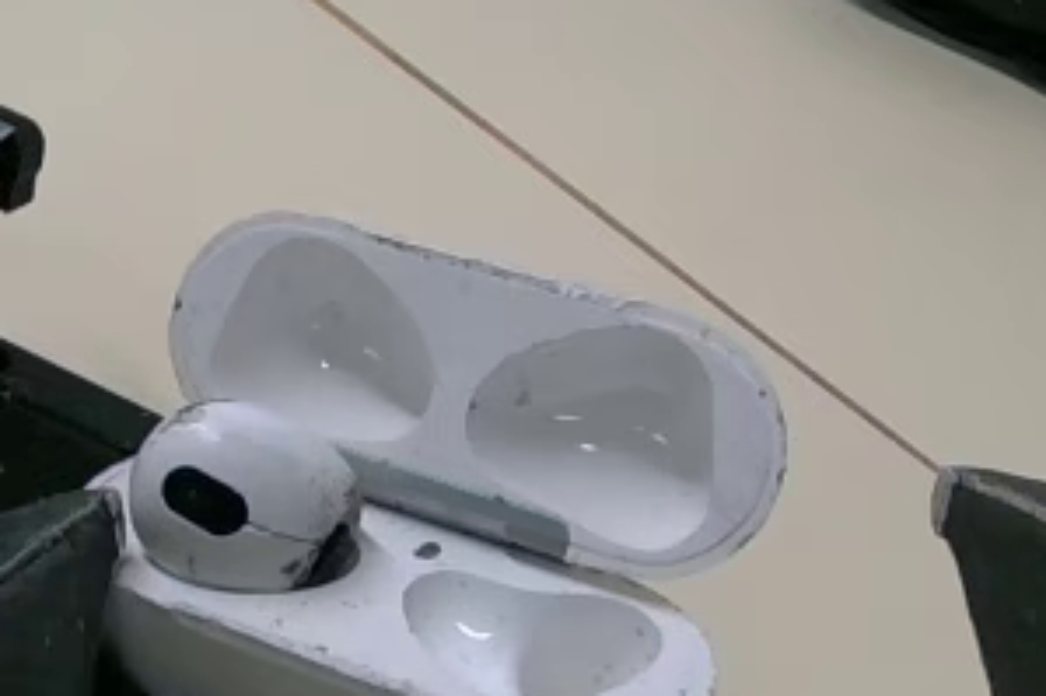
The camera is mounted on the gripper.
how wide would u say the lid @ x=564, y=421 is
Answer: roughly 0.020 meters
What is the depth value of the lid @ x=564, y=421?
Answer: Somewhere near 0.110 meters.
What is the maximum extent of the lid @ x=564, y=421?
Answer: About 0.053 meters.
